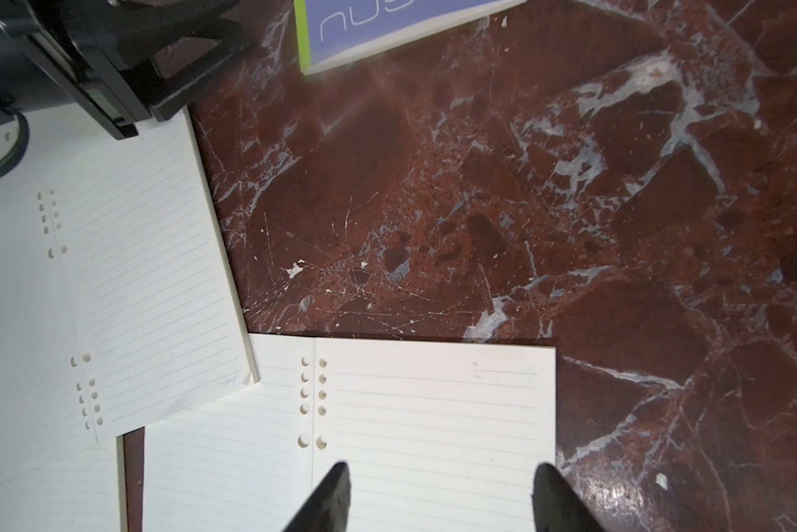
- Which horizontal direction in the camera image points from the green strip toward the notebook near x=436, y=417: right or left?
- Right
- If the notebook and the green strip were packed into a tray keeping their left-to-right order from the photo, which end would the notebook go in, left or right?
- Right
